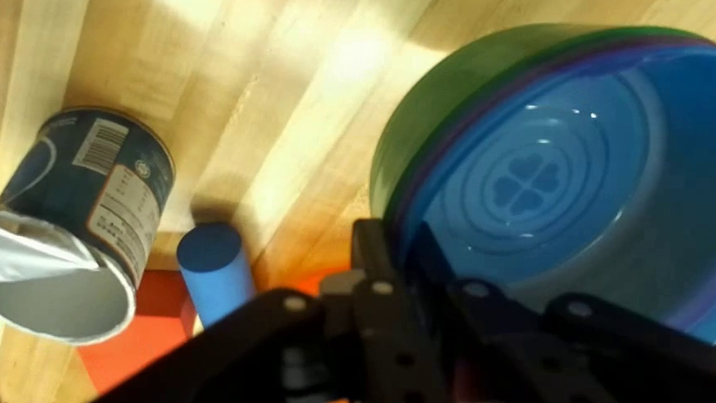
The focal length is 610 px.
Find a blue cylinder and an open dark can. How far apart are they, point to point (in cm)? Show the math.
Blue cylinder: pixel (216, 269), depth ≈ 33.0 cm
Open dark can: pixel (104, 188), depth ≈ 27.4 cm
Difference in the image plane ≈ 6.2 cm
Depth difference = 33.0 - 27.4 = 5.6 cm
Distance = sqrt(difference in the image plane^2 + depth difference^2) = sqrt(6.2^2 + 5.6^2) = 8.4 cm
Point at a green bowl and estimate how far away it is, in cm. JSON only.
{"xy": [460, 82], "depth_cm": 15.9}
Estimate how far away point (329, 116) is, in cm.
30.2
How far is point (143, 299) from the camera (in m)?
0.375
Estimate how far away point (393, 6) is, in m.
0.261
